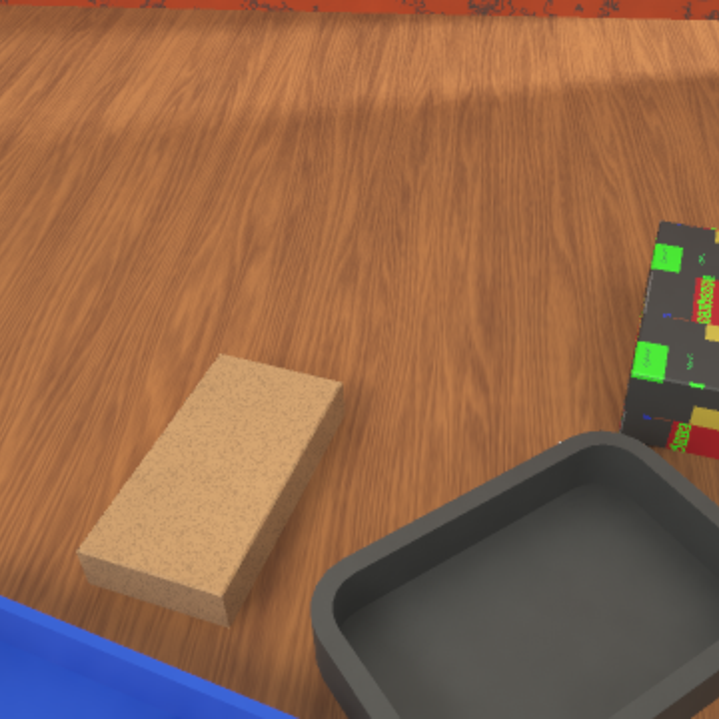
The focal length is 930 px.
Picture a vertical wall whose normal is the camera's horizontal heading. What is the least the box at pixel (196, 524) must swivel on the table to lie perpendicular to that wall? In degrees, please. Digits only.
23

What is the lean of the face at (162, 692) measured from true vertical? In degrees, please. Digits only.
0

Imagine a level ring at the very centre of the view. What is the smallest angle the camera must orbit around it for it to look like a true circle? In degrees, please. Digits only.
48

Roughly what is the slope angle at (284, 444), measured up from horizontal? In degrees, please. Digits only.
0

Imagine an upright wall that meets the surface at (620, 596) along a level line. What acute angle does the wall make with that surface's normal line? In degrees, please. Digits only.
0

